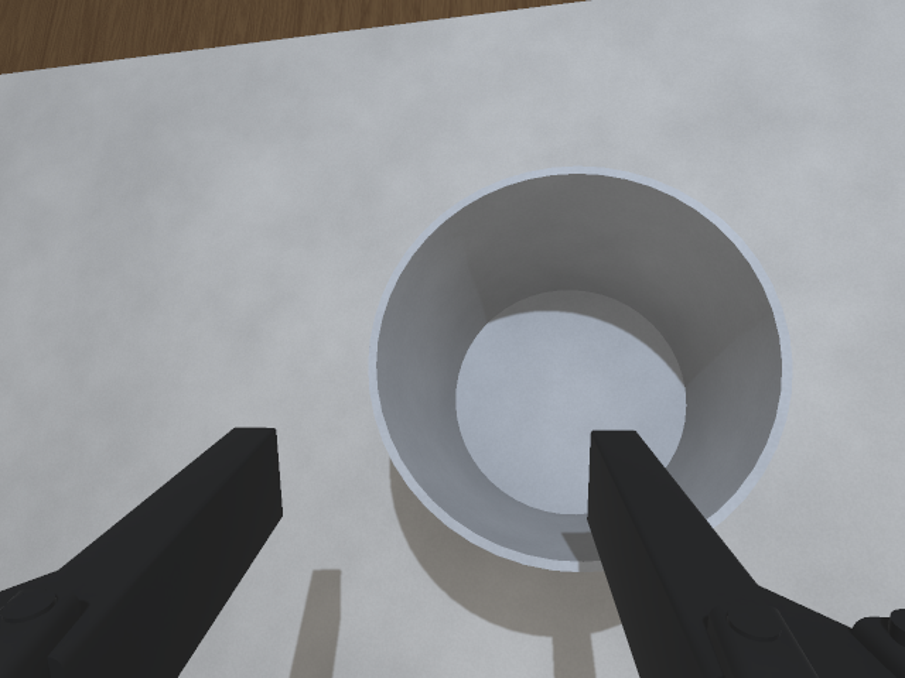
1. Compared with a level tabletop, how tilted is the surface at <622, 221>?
Approximately 83 degrees
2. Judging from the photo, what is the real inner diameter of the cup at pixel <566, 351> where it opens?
Approximately 0.095 metres
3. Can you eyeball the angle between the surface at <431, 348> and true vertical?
Approximately 7 degrees
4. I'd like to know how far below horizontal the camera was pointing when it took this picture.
Approximately 72 degrees
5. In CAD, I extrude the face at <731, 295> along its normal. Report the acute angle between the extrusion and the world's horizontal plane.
Approximately 7 degrees
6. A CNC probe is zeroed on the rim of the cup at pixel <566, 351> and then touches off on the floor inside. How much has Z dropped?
Approximately 0.068 metres
